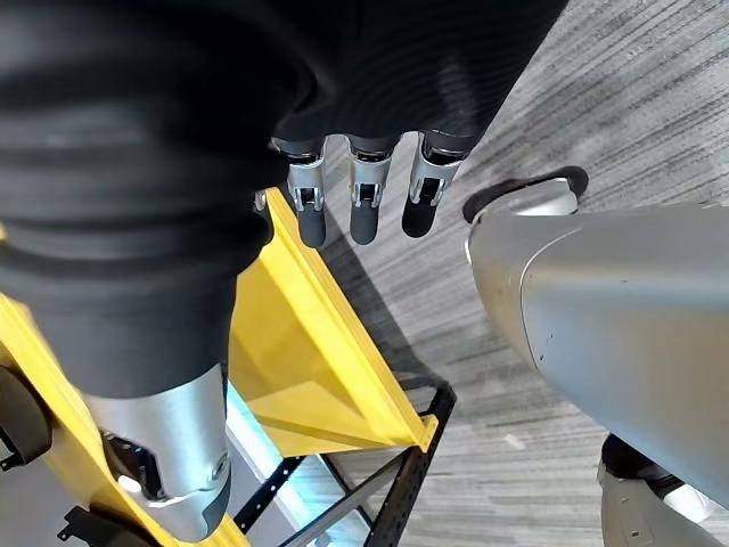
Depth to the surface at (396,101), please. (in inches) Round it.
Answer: About 3 in.
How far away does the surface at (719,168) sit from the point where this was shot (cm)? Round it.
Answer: About 45 cm.
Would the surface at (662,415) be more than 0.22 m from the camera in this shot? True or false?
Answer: False.
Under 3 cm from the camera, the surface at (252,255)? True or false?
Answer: False.
